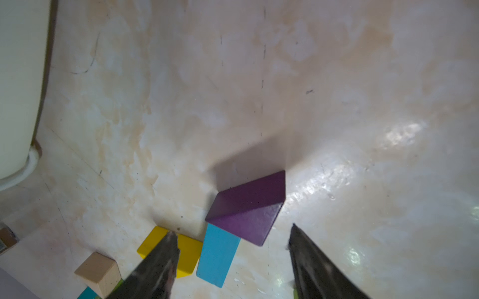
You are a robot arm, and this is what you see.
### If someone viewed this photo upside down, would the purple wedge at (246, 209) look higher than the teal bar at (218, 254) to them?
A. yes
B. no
B. no

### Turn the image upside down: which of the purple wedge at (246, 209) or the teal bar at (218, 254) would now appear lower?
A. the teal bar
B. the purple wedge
B. the purple wedge

